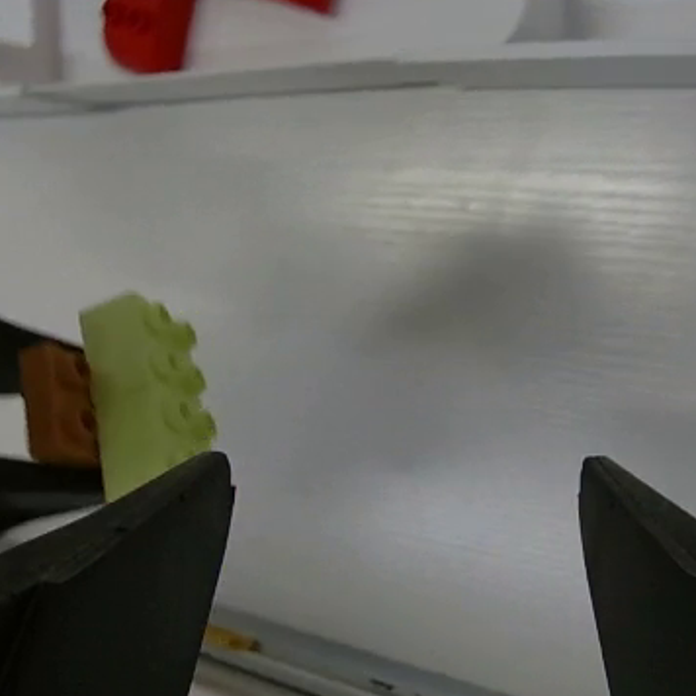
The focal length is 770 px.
The camera is separated from the orange-brown lego at (55,397) by 0.21 m.
The length of the orange-brown lego at (55,397) is about 0.03 m.
The lime green lego at (147,382) lies at roughly 0.22 m from the camera.
